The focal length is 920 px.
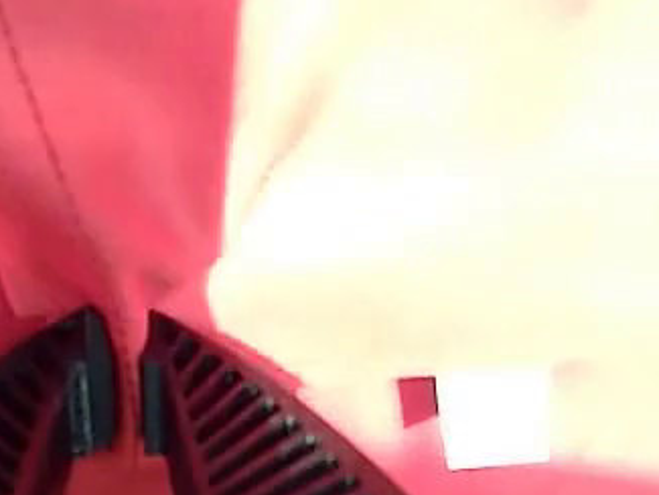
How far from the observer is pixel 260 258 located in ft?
0.42

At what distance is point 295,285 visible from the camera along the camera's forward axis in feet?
0.42

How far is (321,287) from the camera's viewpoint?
13.0cm

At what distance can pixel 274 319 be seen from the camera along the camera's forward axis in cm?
13.0
